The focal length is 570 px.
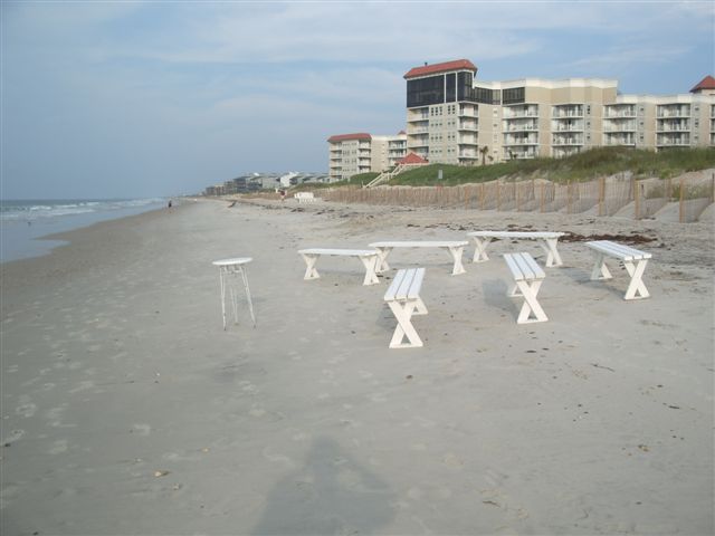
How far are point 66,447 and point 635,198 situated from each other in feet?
66.1

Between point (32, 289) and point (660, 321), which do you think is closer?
point (660, 321)

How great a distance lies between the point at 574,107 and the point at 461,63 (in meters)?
17.5

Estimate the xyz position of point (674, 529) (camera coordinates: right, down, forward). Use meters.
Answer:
(1.54, 1.28, 2.76)

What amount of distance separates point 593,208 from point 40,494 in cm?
2142

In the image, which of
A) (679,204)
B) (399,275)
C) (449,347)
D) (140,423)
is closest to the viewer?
(140,423)

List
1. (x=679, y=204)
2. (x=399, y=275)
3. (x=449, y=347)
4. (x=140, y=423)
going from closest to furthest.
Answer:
(x=140, y=423), (x=449, y=347), (x=399, y=275), (x=679, y=204)

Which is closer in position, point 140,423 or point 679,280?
point 140,423

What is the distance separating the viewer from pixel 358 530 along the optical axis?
2865 mm

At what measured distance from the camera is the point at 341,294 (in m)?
9.05

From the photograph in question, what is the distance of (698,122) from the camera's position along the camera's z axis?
250ft

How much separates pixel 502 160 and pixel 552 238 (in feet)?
234

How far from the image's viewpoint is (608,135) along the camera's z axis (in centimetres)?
7844

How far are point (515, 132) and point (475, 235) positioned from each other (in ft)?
240

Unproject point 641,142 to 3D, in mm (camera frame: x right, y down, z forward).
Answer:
(39240, -17346, 78250)

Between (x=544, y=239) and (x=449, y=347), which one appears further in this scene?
(x=544, y=239)

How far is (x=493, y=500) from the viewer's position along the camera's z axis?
10.0 ft

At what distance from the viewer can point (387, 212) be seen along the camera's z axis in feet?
103

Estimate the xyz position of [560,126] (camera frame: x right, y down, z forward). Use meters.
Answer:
(27.92, -19.46, 78.06)

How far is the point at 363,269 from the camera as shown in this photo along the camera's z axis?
1139 centimetres

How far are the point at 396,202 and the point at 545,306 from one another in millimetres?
33160

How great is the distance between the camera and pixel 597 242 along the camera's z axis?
923 cm

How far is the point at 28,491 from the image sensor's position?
138 inches
